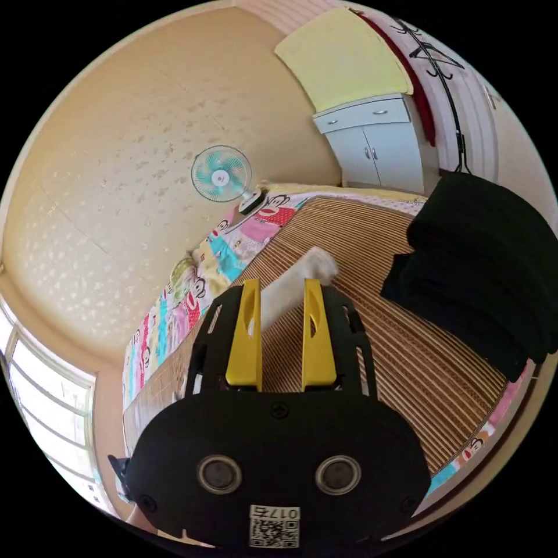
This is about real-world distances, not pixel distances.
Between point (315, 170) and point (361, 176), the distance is 0.483m.
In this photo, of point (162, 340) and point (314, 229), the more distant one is point (162, 340).
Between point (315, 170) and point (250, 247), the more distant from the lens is point (315, 170).
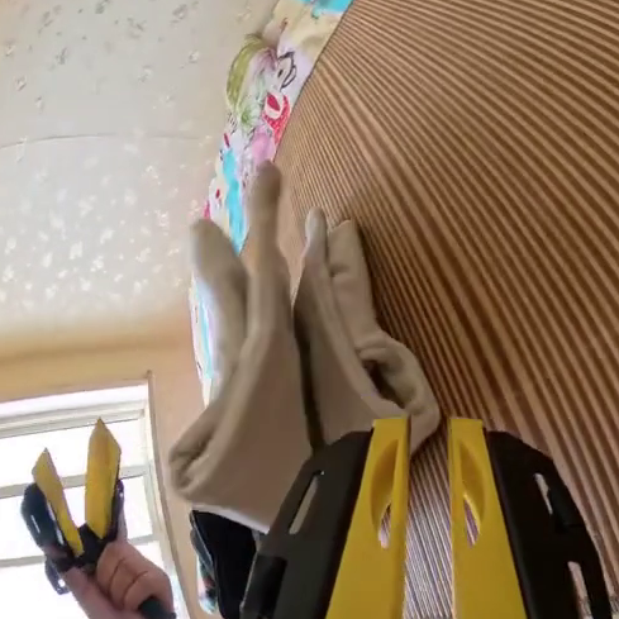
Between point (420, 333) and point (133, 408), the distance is 2.561m.
